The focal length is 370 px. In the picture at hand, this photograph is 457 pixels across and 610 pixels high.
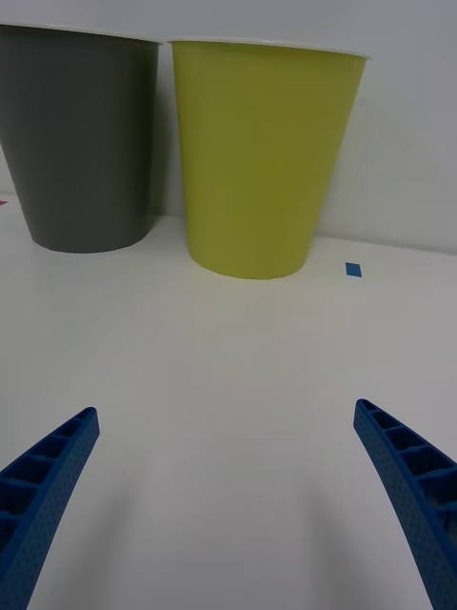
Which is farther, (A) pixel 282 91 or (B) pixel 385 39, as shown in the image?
(B) pixel 385 39

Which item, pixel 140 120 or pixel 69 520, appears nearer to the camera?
pixel 69 520

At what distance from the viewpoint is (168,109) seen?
515 millimetres

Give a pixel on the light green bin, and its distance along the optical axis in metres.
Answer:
(260,157), 0.356 metres

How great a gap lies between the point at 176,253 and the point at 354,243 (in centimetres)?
26.8

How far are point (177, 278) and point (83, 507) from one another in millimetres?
266

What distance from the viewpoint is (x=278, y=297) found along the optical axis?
410 millimetres

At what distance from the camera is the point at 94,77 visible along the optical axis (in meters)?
0.356

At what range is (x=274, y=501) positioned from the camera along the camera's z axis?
0.709 ft

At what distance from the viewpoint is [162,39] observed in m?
0.472

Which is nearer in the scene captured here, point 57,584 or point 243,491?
point 57,584

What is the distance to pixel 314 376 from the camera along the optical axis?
30.9 centimetres

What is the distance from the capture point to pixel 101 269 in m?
0.434

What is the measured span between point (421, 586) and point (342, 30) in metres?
0.528

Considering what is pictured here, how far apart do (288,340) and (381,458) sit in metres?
0.221

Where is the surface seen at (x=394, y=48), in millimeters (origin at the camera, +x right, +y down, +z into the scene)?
(198, -305, 437)

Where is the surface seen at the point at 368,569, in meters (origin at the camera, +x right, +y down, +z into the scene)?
(0.073, 0.135, 0.189)

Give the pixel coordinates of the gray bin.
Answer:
(82, 144)

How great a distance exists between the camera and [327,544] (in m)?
0.198
